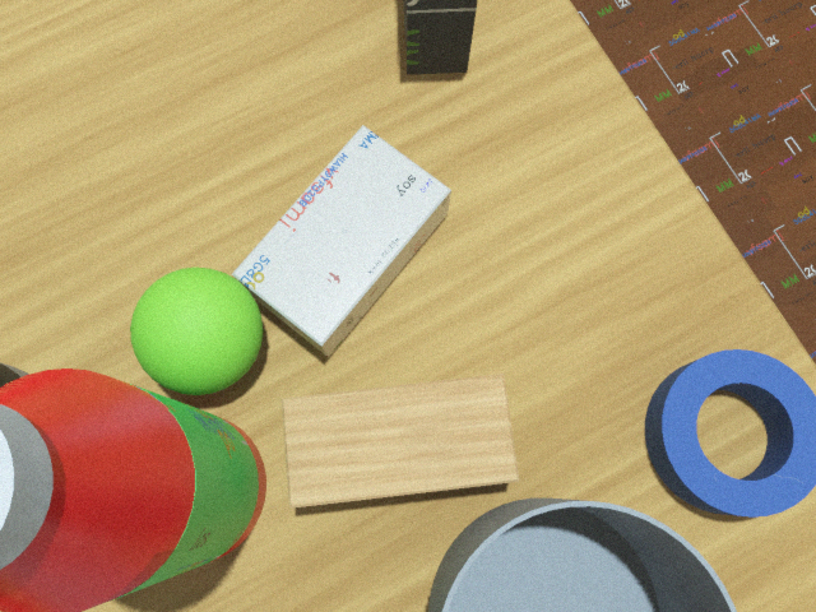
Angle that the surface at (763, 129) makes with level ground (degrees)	0
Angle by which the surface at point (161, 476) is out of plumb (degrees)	23
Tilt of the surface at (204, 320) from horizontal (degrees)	22
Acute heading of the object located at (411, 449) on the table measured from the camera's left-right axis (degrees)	6
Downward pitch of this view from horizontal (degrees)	77
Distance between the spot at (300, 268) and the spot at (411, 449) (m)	0.071
